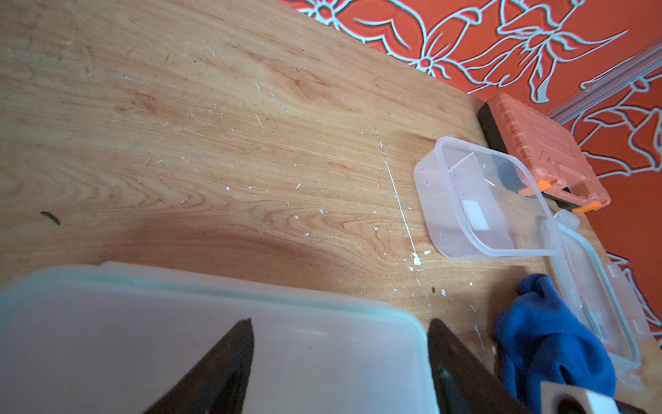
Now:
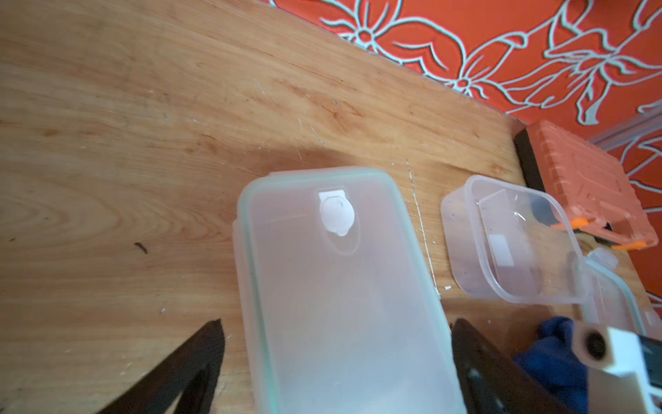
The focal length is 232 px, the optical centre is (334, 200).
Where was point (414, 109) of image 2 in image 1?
[380, 82]
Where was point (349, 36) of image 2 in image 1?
[308, 12]
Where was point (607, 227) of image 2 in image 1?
[567, 190]
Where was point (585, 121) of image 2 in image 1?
[538, 99]
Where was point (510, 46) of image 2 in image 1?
[466, 22]
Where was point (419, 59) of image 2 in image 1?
[381, 37]
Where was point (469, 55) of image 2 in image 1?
[429, 32]
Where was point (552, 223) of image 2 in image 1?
[519, 188]
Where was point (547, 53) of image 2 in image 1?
[500, 29]
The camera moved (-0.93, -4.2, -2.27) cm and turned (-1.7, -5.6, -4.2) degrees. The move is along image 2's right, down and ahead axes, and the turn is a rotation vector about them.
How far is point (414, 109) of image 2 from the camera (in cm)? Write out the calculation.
Same point in image 1: (380, 82)
Lens distortion: small, but non-square pixels can throw off triangulation
Estimated depth ~ 38.9 cm
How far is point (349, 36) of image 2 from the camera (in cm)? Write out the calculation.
Same point in image 1: (308, 12)
Lens distortion: small, but non-square pixels can throw off triangulation
Estimated depth ~ 40.9 cm
